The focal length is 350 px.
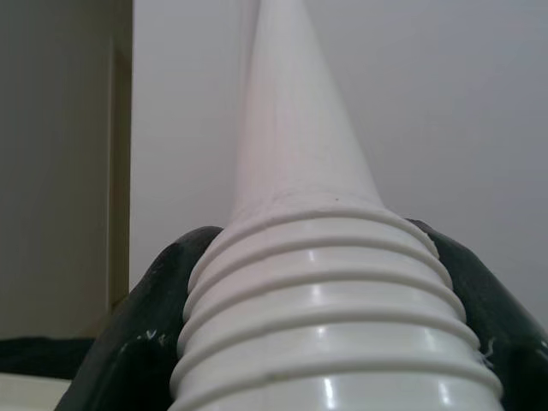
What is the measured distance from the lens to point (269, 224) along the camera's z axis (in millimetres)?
60

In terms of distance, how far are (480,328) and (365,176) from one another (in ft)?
0.12

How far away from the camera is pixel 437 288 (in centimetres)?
6.0

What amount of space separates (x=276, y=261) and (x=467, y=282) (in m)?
0.04

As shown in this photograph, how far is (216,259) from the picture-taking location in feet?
0.21

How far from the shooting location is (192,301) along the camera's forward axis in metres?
0.06

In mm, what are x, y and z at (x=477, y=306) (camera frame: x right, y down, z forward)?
(38, 20, 64)

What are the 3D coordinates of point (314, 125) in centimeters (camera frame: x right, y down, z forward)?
(0.9, -1.7, 7.6)

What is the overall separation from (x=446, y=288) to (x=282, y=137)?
0.141 feet

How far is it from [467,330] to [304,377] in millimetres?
31

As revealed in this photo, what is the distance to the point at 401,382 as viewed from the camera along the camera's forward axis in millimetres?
51

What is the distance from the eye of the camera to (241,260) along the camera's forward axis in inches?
2.33

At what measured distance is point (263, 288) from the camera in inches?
2.25

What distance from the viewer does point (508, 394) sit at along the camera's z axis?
0.203 feet

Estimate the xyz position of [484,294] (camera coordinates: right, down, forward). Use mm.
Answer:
(39, 18, 65)

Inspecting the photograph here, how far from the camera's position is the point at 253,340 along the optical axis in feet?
0.18

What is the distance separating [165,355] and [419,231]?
0.05 metres
